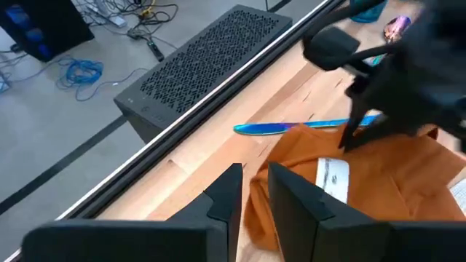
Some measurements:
Can you tell how far the white tag at (332, 178) is from the camera, in millimetres? A rough figure will do. Reply in plain English.
About 261 mm.
What's the left-right separation from the fingertips to the white tag at (332, 178), in millimetres? A rough figure will do. Reply in plain English.
98 mm to the right, approximately.
Where along the depth axis is the cloth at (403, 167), counting from the camera, in millimetres? A rough figure will do. Reply in plain English.
That's 265 mm.
Please report the left/right offset of the cloth from the gripper. Give it in millimetres. A rough figure will do. Reply in plain English.
Best guess: 181 mm to the right.
